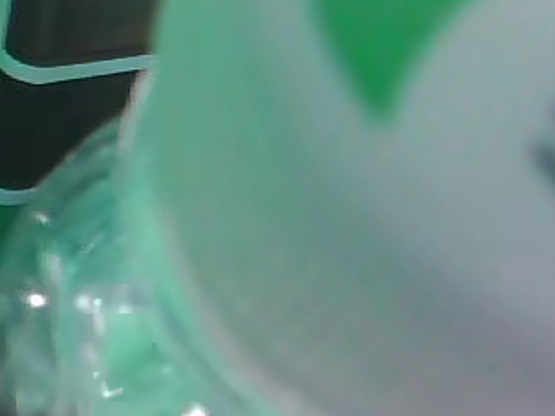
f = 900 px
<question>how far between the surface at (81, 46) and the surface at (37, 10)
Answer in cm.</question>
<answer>3.5 centimeters</answer>
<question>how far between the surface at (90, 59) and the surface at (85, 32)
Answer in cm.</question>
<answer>1.9 centimeters</answer>
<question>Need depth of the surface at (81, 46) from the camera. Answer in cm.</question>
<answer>47.8 centimeters</answer>
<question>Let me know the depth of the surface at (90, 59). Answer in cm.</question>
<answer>48.7 centimeters</answer>
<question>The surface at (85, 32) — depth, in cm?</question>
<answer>47.2 centimeters</answer>
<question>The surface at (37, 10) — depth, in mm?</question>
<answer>451 millimeters</answer>
